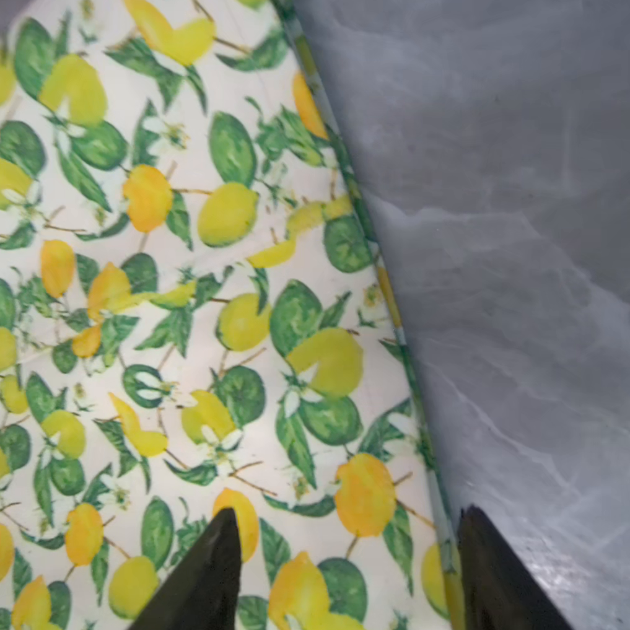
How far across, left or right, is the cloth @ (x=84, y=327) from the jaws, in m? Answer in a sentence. Centering the tool tip on the cloth @ (x=84, y=327) calls for a sideways translation of 0.110 metres to the left.
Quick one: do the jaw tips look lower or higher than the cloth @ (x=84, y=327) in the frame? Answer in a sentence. The jaw tips are lower in the frame.
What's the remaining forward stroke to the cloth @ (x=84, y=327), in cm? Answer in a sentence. The forward distance from the fingertips along the gripper's axis to the cloth @ (x=84, y=327) is 8.4 centimetres.
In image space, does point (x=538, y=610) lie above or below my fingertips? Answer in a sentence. In the frame, point (x=538, y=610) is below the fingertips.
